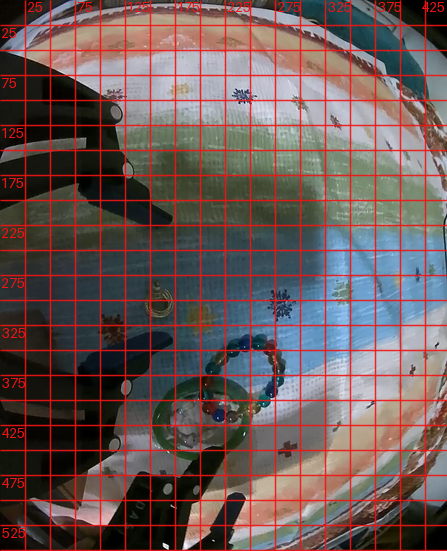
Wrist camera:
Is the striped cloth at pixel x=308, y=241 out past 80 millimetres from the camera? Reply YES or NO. YES
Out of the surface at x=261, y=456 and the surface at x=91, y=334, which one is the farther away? the surface at x=261, y=456
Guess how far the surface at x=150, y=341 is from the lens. approximately 101 millimetres
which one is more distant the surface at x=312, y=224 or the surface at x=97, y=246 the surface at x=312, y=224
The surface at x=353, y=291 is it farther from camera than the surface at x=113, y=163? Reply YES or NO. YES
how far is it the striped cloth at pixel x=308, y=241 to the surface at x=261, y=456 approximately 194 millimetres
